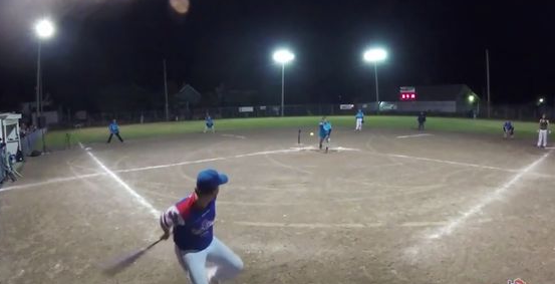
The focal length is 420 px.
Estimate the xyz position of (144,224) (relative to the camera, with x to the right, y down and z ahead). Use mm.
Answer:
(-3336, 2055, 10421)

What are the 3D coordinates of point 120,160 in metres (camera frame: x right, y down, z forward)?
(-8.03, 0.93, 21.46)

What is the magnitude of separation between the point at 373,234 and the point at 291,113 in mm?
59838

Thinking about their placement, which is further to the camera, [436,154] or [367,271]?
[436,154]

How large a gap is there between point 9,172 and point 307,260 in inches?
561

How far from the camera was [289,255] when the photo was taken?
8.29 meters

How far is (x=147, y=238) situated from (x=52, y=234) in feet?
7.62

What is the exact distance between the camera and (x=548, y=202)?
12183mm

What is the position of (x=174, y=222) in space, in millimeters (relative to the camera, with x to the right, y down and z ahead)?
(-1274, 988, 5148)

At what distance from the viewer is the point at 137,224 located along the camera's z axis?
1042 centimetres

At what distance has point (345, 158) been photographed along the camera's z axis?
68.9ft

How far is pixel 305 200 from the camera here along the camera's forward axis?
1265 centimetres

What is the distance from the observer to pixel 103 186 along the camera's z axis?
15.0 metres

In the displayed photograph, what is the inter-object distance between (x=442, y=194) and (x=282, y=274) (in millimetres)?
7668

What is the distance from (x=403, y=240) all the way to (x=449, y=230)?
4.42 ft

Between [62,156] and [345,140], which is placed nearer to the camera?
[62,156]

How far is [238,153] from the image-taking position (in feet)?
77.6

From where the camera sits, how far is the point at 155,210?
1170 cm

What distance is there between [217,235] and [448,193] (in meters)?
7.70

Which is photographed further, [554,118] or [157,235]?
[554,118]

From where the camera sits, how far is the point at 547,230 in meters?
9.63

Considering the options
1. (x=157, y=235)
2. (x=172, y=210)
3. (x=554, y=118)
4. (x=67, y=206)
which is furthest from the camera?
(x=554, y=118)

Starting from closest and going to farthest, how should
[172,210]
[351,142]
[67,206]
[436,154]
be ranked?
1. [172,210]
2. [67,206]
3. [436,154]
4. [351,142]
